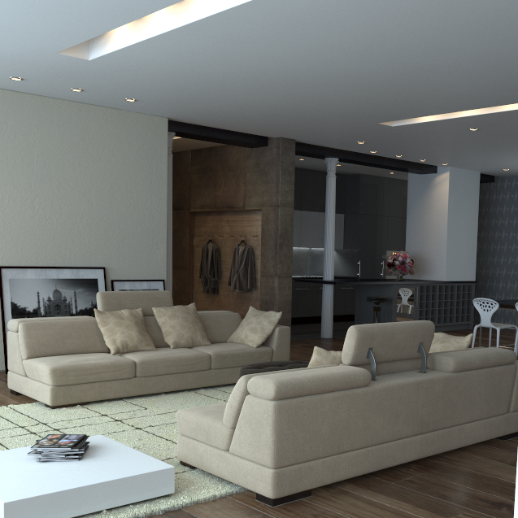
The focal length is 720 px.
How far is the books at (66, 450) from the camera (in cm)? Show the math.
Endpoints: (39, 453), (88, 445)
Real span ~ 29.0 cm
Span in the image = sqrt((88 - 39)**2 + (453 - 445)**2) = 50 px
Distance from the camera = focal length * real span / span in the image = 720 * 29.0 / 50 = 417.6 cm
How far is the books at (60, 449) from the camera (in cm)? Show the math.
Endpoints: (36, 453), (88, 442)
Real span ~ 30.8 cm
Span in the image = sqrt((88 - 36)**2 + (453 - 442)**2) = 53 px
Distance from the camera = focal length * real span / span in the image = 720 * 30.8 / 53 = 418.4 cm
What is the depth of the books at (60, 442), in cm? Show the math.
Endpoints: (35, 442), (86, 440)
Real span ~ 29.2 cm
Span in the image = sqrt((86 - 35)**2 + (442 - 440)**2) = 51 px
Distance from the camera = focal length * real span / span in the image = 720 * 29.2 / 51 = 412.2 cm
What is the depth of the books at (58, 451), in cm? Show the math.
Endpoints: (28, 454), (88, 447)
Real span ~ 35.1 cm
Span in the image = sqrt((88 - 28)**2 + (454 - 447)**2) = 60 px
Distance from the camera = focal length * real span / span in the image = 720 * 35.1 / 60 = 421.2 cm
